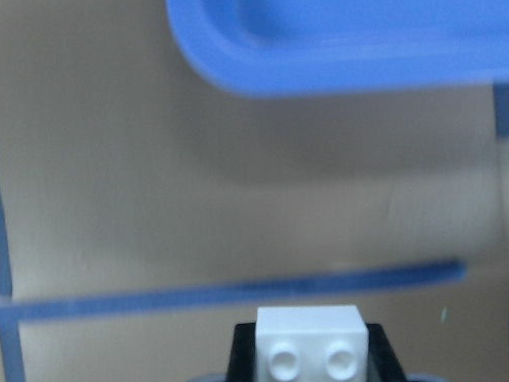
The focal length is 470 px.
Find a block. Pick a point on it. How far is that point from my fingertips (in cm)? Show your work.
Where the fingertips would meet: at (312, 348), depth ~ 16.0 cm
Block: at (312, 347), depth ~ 13.0 cm
Forward = object depth - fingertip depth = 13.0 - 16.0 = -3.0 cm
Right of the fingertips ~ -0.2 cm
Down from the fingertips ~ -1.1 cm
Straight-line distance = sqrt(forward**2 + right**2 + down**2) = sqrt((-3.0)**2 + (-0.2)**2 + (-1.1)**2) = 3.2 cm
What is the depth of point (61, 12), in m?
0.218
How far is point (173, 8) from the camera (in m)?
0.182
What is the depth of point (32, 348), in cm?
22.7
